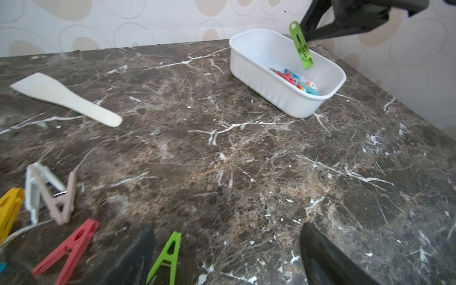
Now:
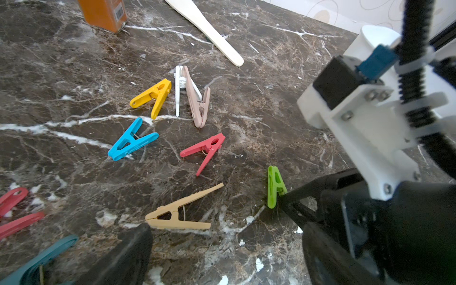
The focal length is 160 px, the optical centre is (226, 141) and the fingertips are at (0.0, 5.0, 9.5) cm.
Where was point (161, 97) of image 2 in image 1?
[5, 213]
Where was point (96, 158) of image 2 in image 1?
out of view
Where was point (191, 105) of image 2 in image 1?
[46, 204]
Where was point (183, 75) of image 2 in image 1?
[34, 174]
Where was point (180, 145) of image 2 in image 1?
[41, 257]
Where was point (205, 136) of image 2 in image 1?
[75, 229]
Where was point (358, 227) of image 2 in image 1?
out of view
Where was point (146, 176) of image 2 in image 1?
out of view
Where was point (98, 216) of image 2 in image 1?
out of view
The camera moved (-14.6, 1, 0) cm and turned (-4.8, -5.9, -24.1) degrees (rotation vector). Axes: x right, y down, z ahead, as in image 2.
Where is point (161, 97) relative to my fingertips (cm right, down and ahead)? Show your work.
Same point in image 1: (5, 213)
Lens distortion: small
With the camera's turn undone = (5, 213) rotated by (4.8, 5.9, 24.1) degrees = (43, 111)
Disparity in x = 43 - 161 = -118 px
Pixels from centre = 43 - 226 = -183 px
Depth = (focal length * move right - pixels from centre * move ahead) / disparity = (160 * (-14.6) - (-183) * 0) / (-118) = (-2336 - 0) / (-118) = -2336 / (-118) = 19.8 cm
Right of the camera ≈ -8.0 cm
Down from the camera ≈ -5.2 cm
Offset = (right, down, depth) - fingertips = (-8.0, -5.2, 19.8) - (0.0, 5.0, 9.5) = (-8.0, -10.2, 10.3) cm
Between the fingers? no
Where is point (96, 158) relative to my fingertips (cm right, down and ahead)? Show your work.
Same point in image 1: out of view, so can't triangulate
Depth by eye ≈ 16.1 cm
Right of the camera = (x - centre x) * depth / focal length = (96 - 226) * 16.1 / 160 = -13.1 cm
Down from the camera = (y - centre y) * depth / focal length = (158 - 141) * 16.1 / 160 = 1.7 cm
Offset = (right, down, depth) - fingertips = (-13.1, 1.7, 16.1) - (0.0, 5.0, 9.5) = (-13.1, -3.3, 6.6) cm
Between the fingers? no
